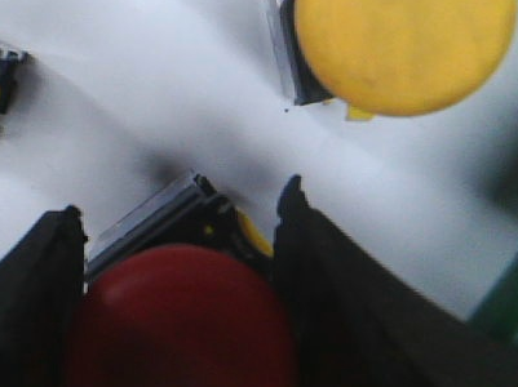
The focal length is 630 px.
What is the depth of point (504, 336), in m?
0.125
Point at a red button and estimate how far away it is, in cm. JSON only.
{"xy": [180, 342], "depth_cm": 9.9}
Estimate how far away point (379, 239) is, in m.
0.190
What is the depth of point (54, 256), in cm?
10.6
